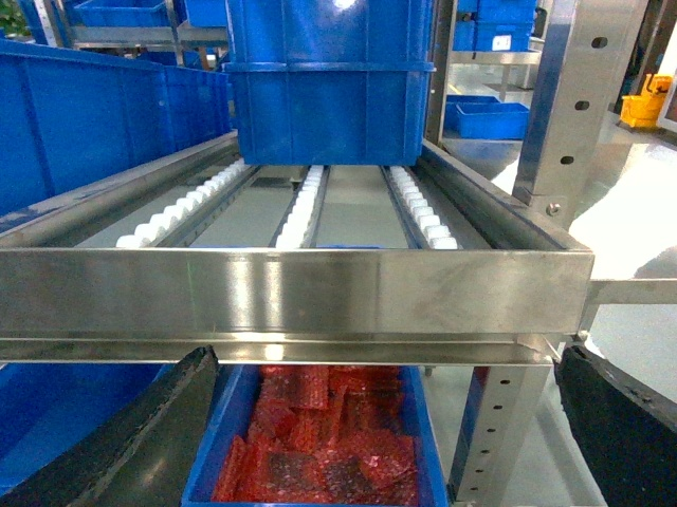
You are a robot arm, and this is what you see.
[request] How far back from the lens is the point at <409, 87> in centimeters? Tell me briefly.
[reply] The depth is 70 cm.
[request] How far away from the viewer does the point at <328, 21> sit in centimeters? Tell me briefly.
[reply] About 67 cm.
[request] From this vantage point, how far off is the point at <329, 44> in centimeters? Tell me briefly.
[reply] Looks like 69 cm.
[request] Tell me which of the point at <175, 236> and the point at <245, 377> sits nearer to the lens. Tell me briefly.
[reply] It's the point at <175, 236>.
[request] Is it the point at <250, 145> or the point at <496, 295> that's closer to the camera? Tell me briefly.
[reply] The point at <496, 295>, it seems.
